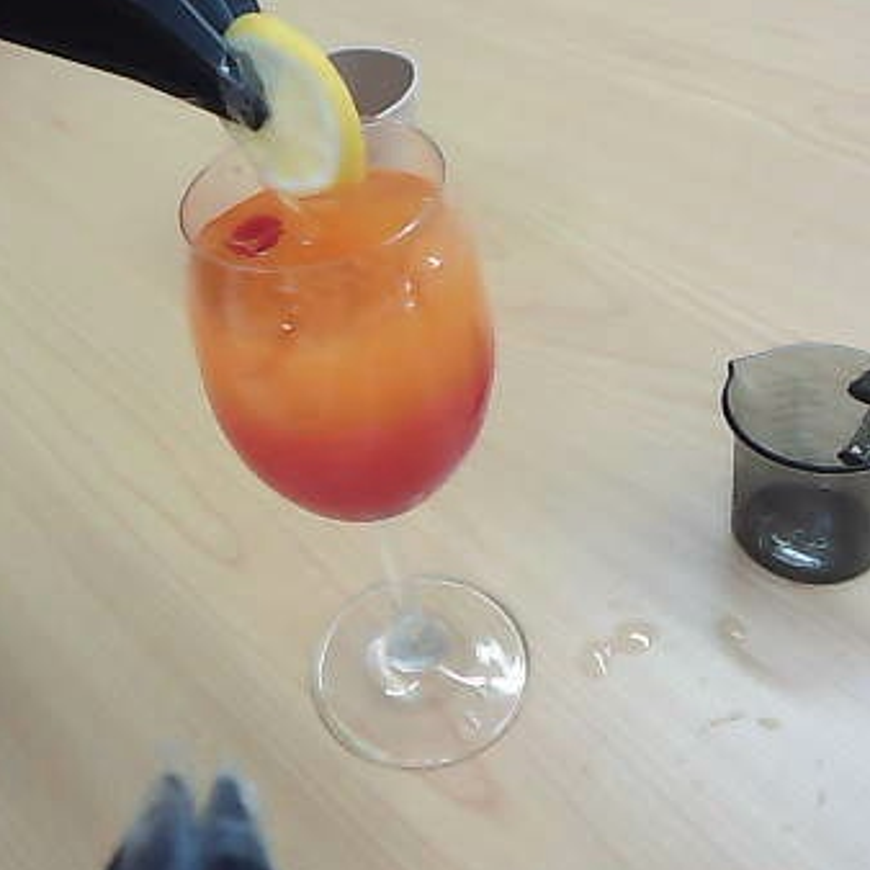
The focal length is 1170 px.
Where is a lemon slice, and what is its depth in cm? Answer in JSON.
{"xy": [307, 153], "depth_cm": 29.1}
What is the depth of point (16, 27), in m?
0.312
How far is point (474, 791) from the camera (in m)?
0.367
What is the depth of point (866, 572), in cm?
39.9
